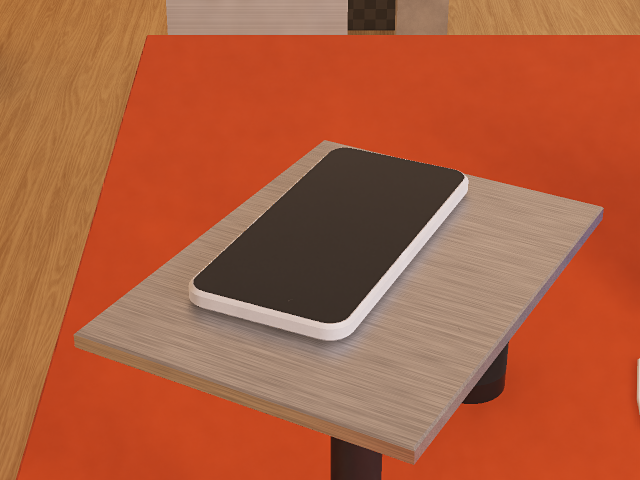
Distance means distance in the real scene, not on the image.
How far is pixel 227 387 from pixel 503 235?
0.540ft

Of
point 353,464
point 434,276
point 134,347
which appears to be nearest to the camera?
point 134,347

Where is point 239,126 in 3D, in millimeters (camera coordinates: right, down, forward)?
(-77, -108, 1252)

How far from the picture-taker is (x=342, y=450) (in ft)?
2.00

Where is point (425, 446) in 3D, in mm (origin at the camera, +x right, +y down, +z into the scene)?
(38, 74, 471)

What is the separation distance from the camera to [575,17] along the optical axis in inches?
133.27

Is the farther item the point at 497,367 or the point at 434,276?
the point at 497,367

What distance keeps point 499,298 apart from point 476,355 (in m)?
0.04

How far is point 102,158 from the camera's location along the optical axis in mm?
2662

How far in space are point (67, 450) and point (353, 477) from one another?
0.909 ft

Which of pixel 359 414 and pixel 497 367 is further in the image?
pixel 497 367

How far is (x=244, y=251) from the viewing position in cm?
56.5

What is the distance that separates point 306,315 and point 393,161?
144 mm

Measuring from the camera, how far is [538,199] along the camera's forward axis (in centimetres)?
62.5

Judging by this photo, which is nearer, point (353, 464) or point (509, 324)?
point (509, 324)

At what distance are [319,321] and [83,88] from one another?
2541 millimetres

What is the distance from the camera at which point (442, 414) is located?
1.576 feet

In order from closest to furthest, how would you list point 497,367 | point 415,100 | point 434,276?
point 434,276
point 497,367
point 415,100

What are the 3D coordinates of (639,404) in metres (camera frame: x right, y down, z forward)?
(0.211, 0.109, 0.868)

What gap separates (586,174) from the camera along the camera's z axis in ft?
3.83

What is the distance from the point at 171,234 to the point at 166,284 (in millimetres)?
517

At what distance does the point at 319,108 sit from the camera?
4.229ft

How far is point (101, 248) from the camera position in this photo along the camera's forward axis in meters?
1.05
